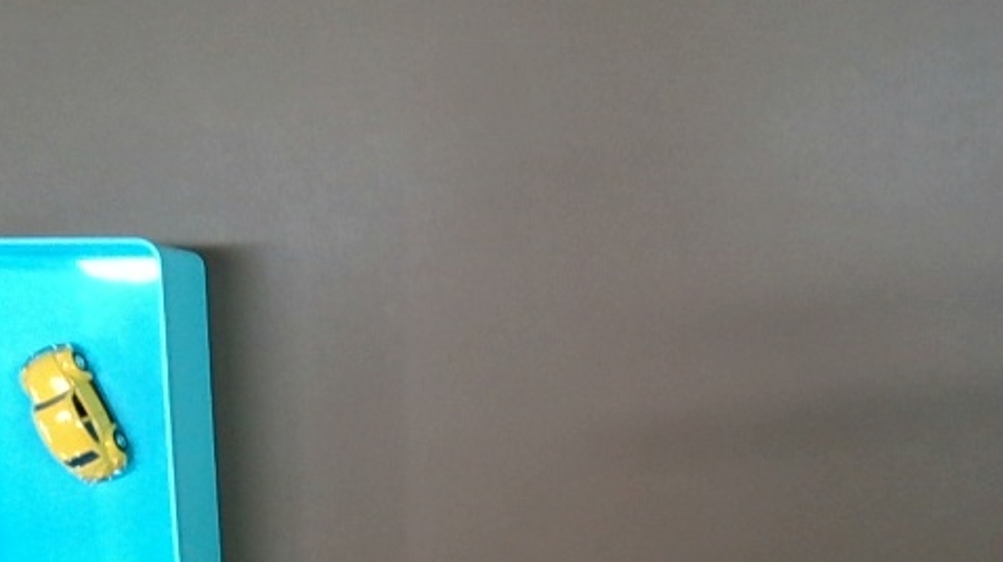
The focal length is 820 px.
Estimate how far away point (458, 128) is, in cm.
61.2
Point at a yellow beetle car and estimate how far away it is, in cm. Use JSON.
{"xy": [78, 428], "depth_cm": 61.7}
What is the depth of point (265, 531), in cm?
66.6
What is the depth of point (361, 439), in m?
0.652
